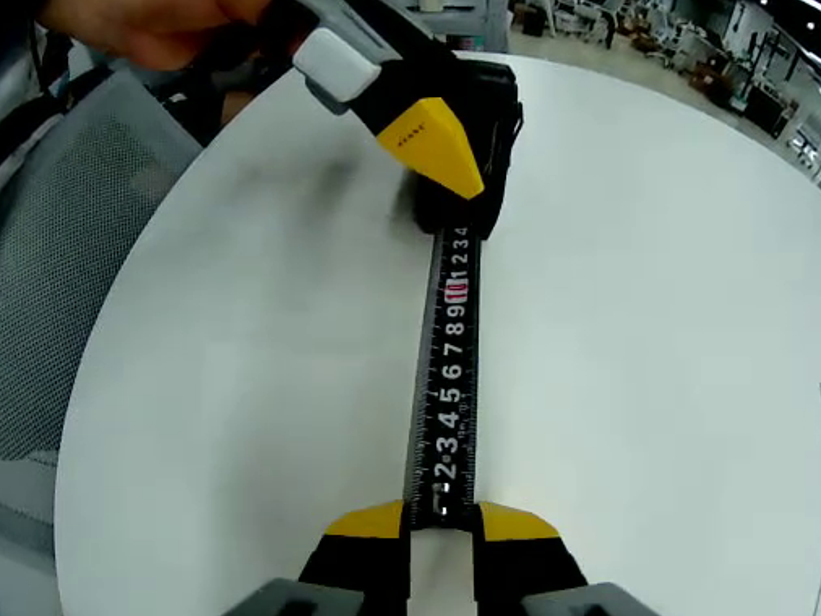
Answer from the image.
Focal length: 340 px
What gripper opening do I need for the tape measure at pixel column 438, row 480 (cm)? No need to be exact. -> ~2 cm
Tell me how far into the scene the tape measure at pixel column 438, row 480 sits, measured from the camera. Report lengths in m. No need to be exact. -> ~0.12 m
